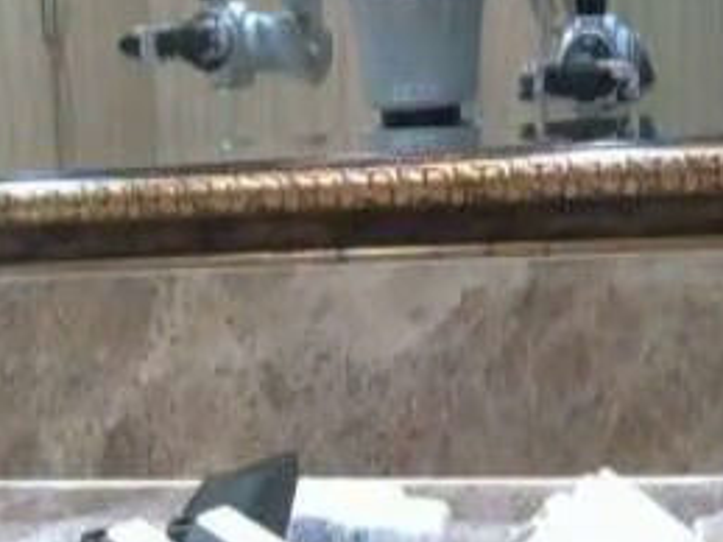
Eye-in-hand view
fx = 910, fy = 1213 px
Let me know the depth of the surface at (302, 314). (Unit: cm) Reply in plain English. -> The z-distance from the camera to the surface at (302, 314) is 66.9 centimeters.
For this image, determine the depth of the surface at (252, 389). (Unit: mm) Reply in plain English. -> The depth of the surface at (252, 389) is 687 millimeters.
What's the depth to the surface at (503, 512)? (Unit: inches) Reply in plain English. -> From where the picture was taken, the surface at (503, 512) is about 24.2 inches away.
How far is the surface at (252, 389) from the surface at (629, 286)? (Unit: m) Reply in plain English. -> A string stretched from the surface at (252, 389) to the surface at (629, 286) would measure 0.279 meters.
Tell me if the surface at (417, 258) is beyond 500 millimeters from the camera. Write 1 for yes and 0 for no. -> 1
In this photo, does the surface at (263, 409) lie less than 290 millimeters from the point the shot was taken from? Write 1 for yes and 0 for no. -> 0
